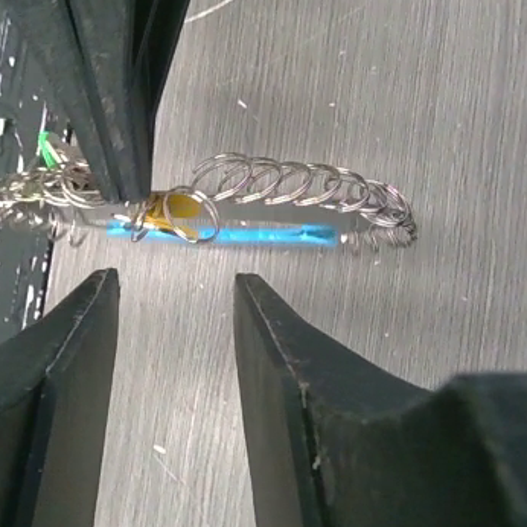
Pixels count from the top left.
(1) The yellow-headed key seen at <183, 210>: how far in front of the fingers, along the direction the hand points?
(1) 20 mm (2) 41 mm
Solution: 2
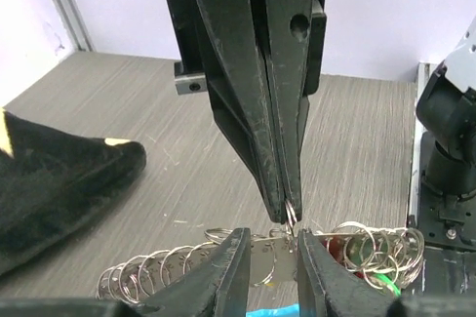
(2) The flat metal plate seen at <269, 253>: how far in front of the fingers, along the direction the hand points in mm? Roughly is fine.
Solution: 6 mm.
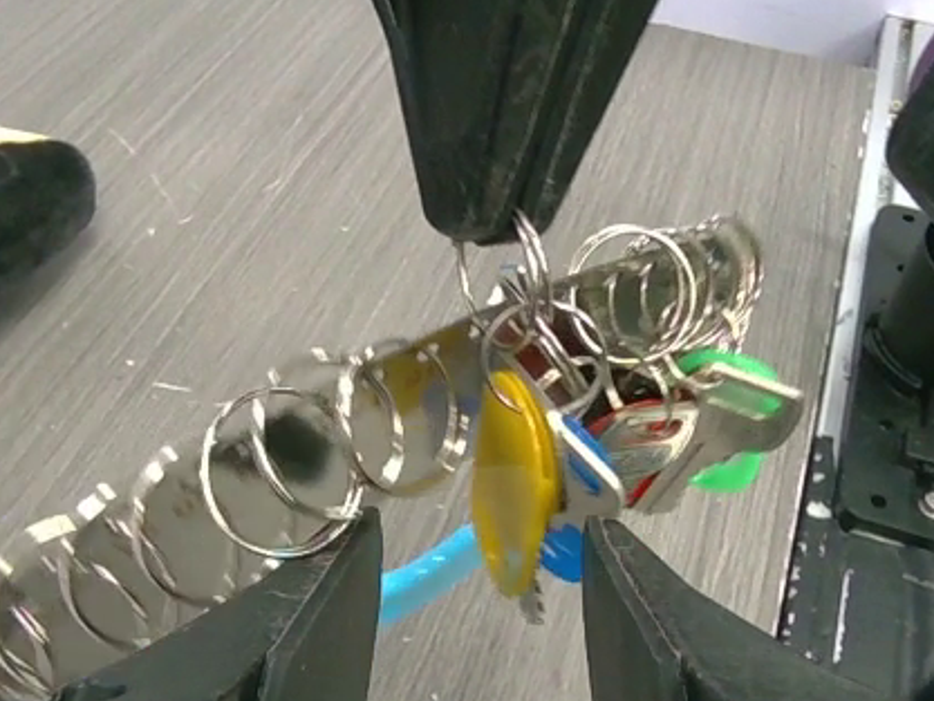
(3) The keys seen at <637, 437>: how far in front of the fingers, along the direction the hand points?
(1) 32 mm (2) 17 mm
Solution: 2
